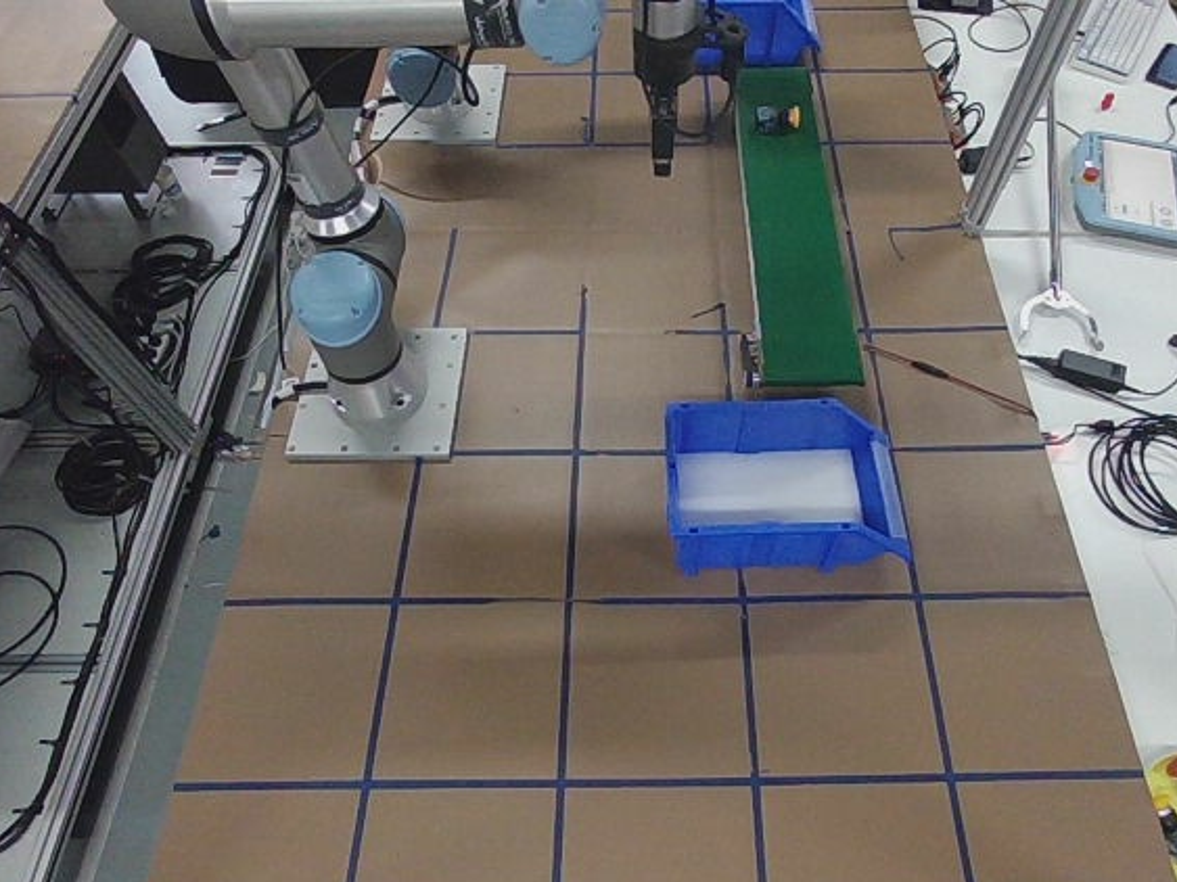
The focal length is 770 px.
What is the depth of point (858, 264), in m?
1.367
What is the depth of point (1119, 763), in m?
0.948
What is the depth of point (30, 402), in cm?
204.1
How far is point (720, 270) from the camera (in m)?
1.361
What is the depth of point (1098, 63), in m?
1.756
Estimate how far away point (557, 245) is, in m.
1.401
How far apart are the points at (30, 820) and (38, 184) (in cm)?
124.9
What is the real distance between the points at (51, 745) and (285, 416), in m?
1.025
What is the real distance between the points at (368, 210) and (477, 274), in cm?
30.2
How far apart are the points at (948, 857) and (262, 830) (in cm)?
81.0
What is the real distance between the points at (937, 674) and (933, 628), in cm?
6.3
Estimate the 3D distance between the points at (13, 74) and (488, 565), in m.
1.574
